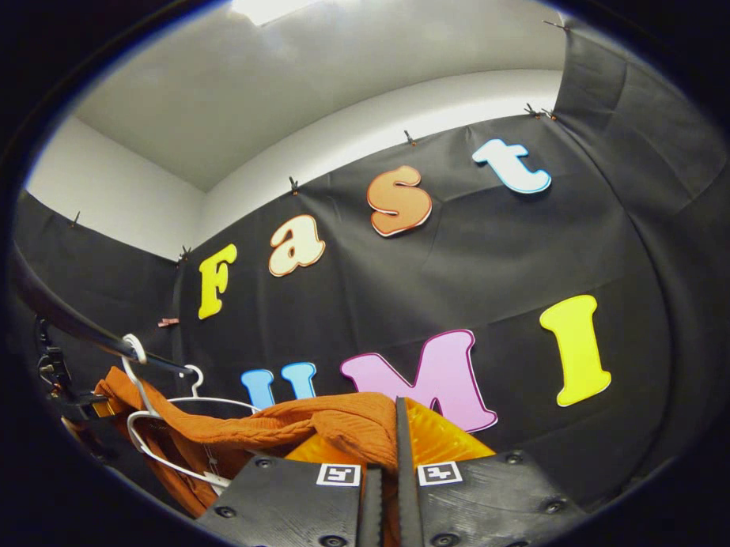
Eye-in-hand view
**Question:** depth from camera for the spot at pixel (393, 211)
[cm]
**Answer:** About 72.1 cm from the camera.

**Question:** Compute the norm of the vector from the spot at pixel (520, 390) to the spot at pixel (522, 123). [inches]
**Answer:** Just about 40.7 in.

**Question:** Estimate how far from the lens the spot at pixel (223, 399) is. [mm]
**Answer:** Its depth is about 702 mm.

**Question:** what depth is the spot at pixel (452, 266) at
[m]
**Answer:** Its depth is about 0.600 m.

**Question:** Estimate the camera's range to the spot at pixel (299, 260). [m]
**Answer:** That's 0.790 m.

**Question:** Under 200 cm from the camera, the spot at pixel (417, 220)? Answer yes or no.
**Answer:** yes

